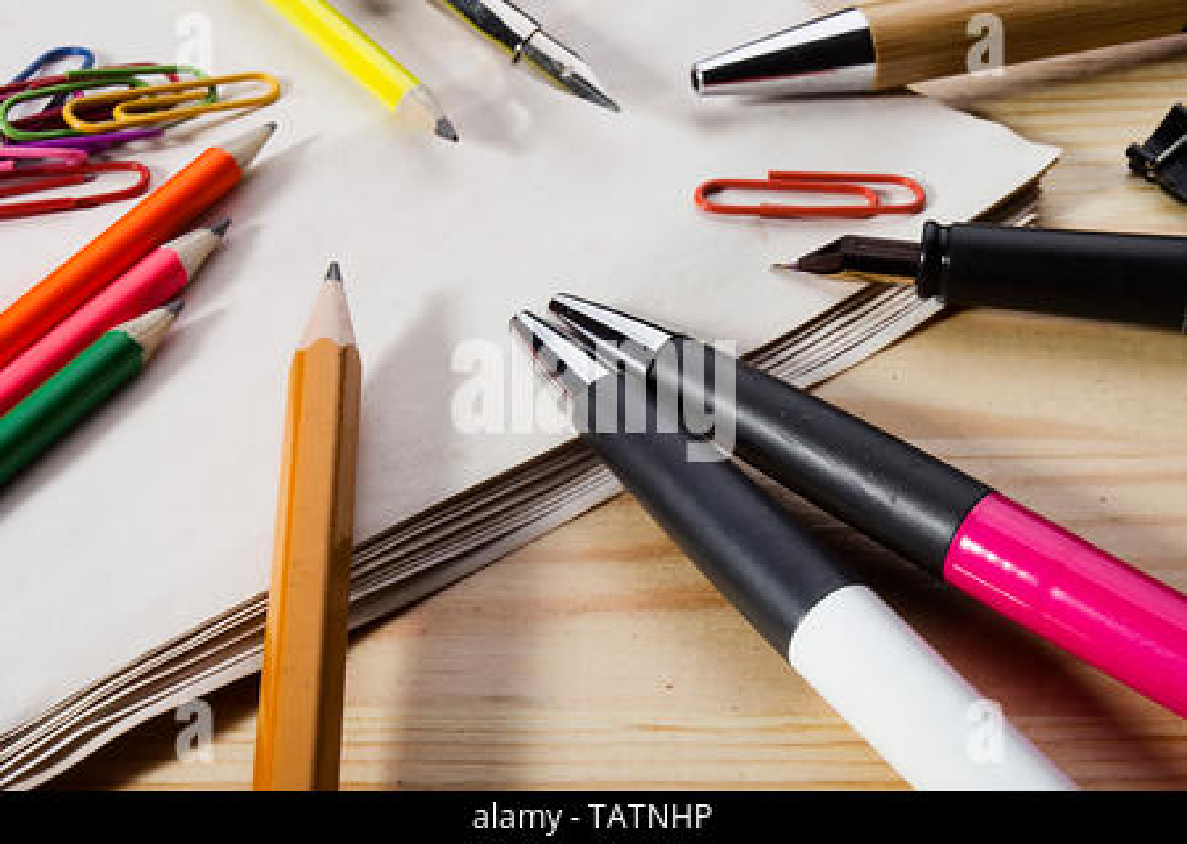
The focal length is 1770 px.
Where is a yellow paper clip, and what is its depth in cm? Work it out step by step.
Location: (164, 104)
Edge pixels: (61, 117), (278, 85)
Span in the image = √((278 - 61)² + (117 - 85)²) = 219 px
Physical span ≈ 2.9 cm
Distance from the camera = focal length × physical span / span in the image = 1770 × 2.9 / 219 = 23.4 cm
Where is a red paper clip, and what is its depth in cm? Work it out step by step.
Location: (813, 185)
Edge pixels: (695, 196), (927, 196)
Span in the image = 927 - 695 = 232 px
Physical span ≈ 2.8 cm
Distance from the camera = focal length × physical span / span in the image = 1770 × 2.8 / 232 = 21.4 cm
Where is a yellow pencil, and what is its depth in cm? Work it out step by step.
Location: (309, 560)
Edge pixels: (294, 787), (336, 265)
Span in the image = √((336 - 294)² + (787 - 265)²) = 524 px
Physical span ≈ 5.2 cm
Distance from the camera = focal length × physical span / span in the image = 1770 × 5.2 / 524 = 17.6 cm
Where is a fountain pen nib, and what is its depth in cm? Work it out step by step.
Location: (861, 257)
Edge pixels: (774, 265), (919, 257)
Span in the image = √((919 - 774)² + (265 - 257)²) = 145 px
Physical span ≈ 1.7 cm
Distance from the camera = focal length × physical span / span in the image = 1770 × 1.7 / 145 = 20.8 cm
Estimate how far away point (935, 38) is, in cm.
22.6
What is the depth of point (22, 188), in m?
0.226
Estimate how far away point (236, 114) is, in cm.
23.6
